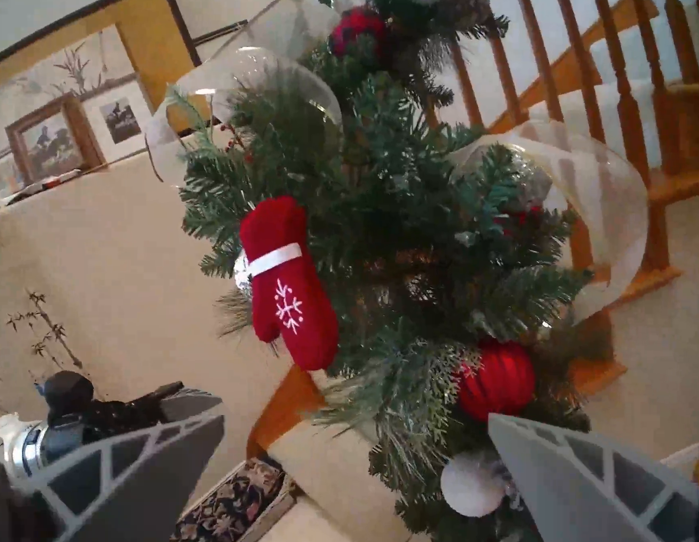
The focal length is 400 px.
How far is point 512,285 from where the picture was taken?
0.305m

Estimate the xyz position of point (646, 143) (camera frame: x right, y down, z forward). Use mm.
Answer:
(671, -303, 816)

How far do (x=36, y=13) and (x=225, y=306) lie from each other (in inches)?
75.96

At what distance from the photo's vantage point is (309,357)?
10.92 inches

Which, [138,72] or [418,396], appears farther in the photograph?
[138,72]

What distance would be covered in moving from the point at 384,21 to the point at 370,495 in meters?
1.361

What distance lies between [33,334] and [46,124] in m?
0.867

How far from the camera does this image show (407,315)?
335mm

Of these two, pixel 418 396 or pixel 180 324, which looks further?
pixel 180 324

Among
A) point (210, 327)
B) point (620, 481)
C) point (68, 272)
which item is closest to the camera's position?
point (620, 481)

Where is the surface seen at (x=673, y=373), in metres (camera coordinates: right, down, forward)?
(0.820, 0.244, 0.865)

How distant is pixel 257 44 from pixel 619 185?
367 mm

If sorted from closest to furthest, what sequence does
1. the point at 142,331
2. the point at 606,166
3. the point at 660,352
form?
the point at 606,166 < the point at 660,352 < the point at 142,331

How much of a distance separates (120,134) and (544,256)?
173.8cm

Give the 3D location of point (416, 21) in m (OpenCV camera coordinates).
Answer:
(0.094, -0.354, 0.546)

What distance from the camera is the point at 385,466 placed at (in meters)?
0.455

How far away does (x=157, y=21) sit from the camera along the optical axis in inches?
62.16

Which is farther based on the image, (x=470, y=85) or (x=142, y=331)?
(x=142, y=331)

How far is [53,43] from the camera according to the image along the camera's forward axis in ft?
4.853

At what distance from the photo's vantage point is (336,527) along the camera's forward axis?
1.365 metres

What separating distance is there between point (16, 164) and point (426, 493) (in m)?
1.928

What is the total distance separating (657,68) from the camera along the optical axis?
0.758m

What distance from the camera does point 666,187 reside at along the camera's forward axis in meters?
0.767
